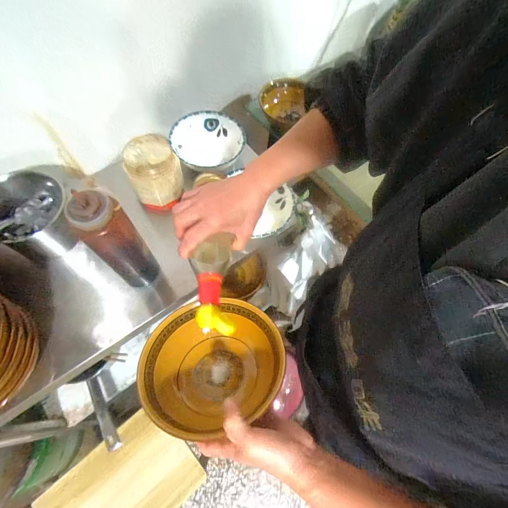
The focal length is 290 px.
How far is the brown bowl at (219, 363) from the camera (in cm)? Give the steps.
Opposite edges: (137, 370), (285, 370)
Actual span ≈ 20.5 cm
Span in the image = 285 - 137 = 148 px
Distance from the camera = focal length · actual span / span in the image = 290 · 20.5 / 148 = 40.2 cm
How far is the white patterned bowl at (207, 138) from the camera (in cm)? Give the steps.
Opposite edges: (169, 141), (246, 141)
Actual span ≈ 19.6 cm
Span in the image = 246 - 169 = 77 px
Distance from the camera = focal length · actual span / span in the image = 290 · 19.6 / 77 = 73.8 cm
